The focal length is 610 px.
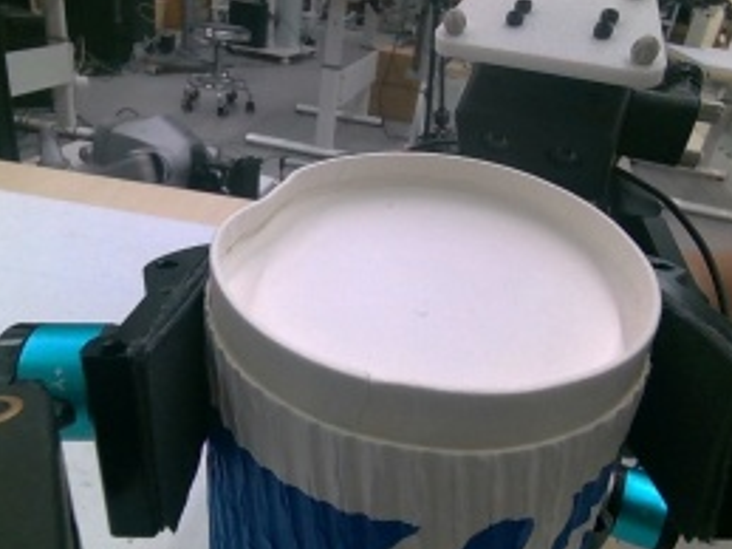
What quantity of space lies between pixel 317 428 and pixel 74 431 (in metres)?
0.035

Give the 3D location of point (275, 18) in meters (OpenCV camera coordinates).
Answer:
(-0.715, -2.013, 4.804)

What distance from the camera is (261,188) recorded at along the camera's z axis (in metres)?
2.155

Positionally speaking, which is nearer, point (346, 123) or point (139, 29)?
point (346, 123)

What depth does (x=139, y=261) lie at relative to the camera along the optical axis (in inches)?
17.47

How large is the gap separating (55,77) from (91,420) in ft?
8.695

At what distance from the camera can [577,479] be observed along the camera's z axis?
7.4 cm

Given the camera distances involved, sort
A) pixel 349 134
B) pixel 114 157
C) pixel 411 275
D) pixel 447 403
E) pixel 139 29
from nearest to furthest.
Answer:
pixel 447 403
pixel 411 275
pixel 114 157
pixel 349 134
pixel 139 29

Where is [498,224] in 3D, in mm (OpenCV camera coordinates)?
(21, -8, 99)

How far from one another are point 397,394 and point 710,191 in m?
3.358

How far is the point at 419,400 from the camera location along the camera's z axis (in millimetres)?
65

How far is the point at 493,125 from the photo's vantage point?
165 millimetres

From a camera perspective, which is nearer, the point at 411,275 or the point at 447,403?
the point at 447,403

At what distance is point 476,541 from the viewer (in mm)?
71

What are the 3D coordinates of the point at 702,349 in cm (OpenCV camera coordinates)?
(4.3, 1.0, 8.0)

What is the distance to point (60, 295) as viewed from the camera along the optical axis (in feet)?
1.278

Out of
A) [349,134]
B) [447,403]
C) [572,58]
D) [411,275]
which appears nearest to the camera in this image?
[447,403]

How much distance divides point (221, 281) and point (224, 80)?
3.621 meters

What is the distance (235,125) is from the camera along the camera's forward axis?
303.5 centimetres

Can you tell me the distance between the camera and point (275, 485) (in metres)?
0.075

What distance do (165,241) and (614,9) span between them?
396 millimetres

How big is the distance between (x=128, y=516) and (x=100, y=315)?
327 mm

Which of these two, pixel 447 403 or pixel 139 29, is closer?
pixel 447 403
